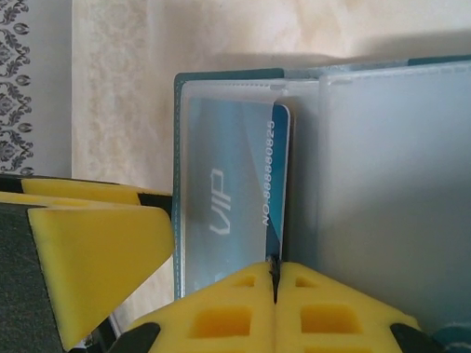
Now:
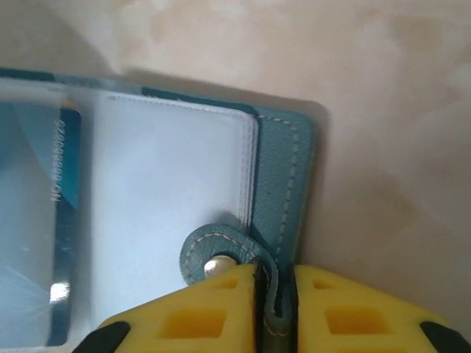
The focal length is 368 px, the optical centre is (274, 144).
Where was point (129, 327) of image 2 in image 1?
on the gripper
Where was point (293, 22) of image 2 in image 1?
out of view
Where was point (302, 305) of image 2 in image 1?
on the gripper
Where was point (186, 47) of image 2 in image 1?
[398, 1]
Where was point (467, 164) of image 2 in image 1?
out of view
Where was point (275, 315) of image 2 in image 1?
moved
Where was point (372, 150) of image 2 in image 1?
out of view
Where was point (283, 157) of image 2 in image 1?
out of view
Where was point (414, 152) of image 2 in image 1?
out of view
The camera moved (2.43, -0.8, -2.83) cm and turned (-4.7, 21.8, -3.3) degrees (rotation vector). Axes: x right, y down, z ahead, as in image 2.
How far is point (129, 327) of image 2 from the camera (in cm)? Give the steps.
Match in image 1: it moves with the camera, so can't triangulate
Depth ~ 6.2 cm
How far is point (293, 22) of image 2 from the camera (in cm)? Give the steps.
Match in image 1: out of view, so can't triangulate
Depth ~ 9.1 cm
